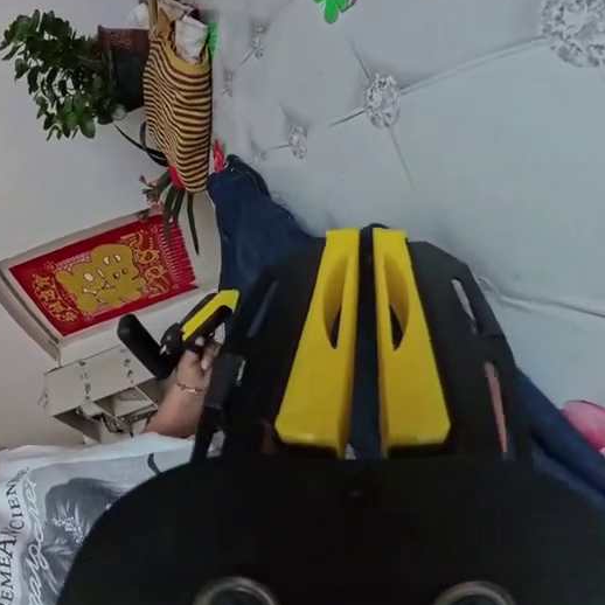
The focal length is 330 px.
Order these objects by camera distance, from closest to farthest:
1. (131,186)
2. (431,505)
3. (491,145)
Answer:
1. (431,505)
2. (491,145)
3. (131,186)

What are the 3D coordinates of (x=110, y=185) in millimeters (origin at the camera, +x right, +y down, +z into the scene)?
(-772, -421, 1128)

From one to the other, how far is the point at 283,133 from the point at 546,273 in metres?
0.23

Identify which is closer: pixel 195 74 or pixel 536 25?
pixel 536 25

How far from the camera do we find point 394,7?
4.19 inches

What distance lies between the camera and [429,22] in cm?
9.7

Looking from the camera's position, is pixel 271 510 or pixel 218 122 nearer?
pixel 271 510

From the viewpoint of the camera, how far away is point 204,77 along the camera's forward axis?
13.90 inches

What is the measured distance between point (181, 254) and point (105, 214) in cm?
52.5

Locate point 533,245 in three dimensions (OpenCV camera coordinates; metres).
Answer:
(0.088, -0.019, 0.105)

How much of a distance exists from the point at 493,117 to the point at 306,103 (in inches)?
5.76

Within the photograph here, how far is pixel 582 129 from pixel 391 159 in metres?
0.10

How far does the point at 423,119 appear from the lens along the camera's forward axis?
0.12m

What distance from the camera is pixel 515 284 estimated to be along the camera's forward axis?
11.9 cm

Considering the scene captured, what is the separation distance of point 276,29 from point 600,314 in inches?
10.90

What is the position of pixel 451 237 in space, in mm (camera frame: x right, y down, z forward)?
(70, -29, 141)

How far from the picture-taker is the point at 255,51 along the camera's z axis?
0.777 ft

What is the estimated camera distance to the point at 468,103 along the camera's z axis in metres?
0.10

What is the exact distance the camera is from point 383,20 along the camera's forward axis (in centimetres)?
11.5

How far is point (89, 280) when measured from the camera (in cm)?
156.9

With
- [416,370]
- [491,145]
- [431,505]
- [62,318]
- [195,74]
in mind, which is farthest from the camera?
[62,318]

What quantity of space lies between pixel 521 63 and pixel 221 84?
0.37 metres

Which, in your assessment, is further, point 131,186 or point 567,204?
point 131,186
